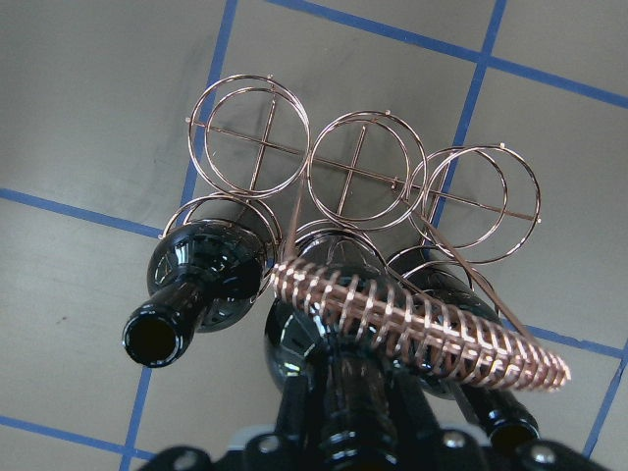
What margin of depth does the spot at (120,377) have over the spot at (348,378)?
Answer: The spot at (120,377) is farther from the camera than the spot at (348,378) by 330 mm.
What depth would a depth sensor at the camera report for the coil-wrapped handle seen at (422,325)?
Answer: From where the picture was taken, the coil-wrapped handle seen at (422,325) is about 128 mm away.
Please determine how far apart the spot at (366,340) and the coil-wrapped handle seen at (422,325) are.
Answer: Going straight from the spot at (366,340) to the coil-wrapped handle seen at (422,325) covers 17 mm.
